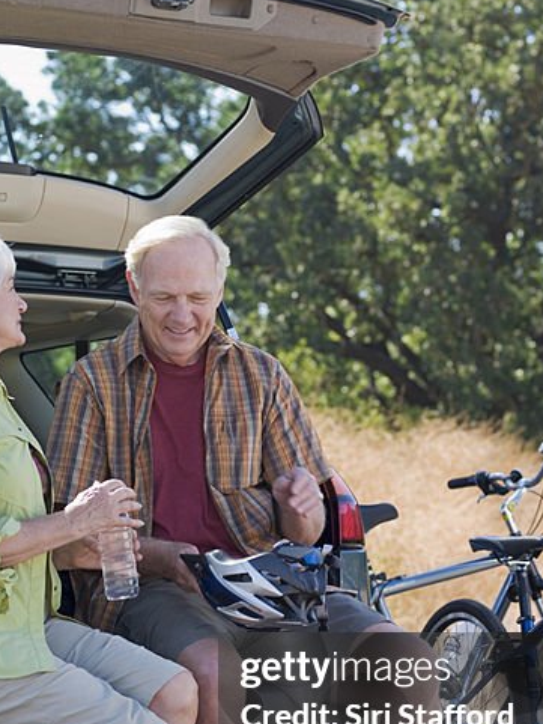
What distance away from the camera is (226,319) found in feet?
20.4

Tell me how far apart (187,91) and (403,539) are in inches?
335

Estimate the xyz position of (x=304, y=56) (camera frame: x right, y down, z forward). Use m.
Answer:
(0.09, -0.84, 5.85)

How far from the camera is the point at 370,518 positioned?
6.88 m

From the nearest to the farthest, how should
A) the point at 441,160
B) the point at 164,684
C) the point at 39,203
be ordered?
the point at 164,684 < the point at 39,203 < the point at 441,160

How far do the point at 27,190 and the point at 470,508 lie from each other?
10.7 m

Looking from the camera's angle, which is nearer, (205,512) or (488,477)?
(205,512)

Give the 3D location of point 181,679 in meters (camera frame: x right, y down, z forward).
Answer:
(-0.21, 0.74, 4.86)

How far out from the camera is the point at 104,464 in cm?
544

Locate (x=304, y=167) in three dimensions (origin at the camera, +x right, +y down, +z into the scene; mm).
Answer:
(493, -2889, 31432)

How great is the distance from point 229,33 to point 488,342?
83.0 feet

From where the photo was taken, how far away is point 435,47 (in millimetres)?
30750

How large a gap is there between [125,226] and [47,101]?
2018 millimetres

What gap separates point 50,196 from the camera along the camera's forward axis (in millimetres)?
6040

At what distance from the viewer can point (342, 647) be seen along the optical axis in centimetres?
540

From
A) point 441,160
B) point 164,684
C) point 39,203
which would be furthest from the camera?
point 441,160

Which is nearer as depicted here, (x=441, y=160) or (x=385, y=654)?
(x=385, y=654)

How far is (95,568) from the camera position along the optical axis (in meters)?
5.20

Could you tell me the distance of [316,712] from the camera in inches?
212

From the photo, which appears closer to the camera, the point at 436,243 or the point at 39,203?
the point at 39,203

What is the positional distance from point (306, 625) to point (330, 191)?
2602 cm

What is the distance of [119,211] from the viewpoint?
20.3ft

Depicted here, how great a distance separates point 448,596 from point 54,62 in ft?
25.8
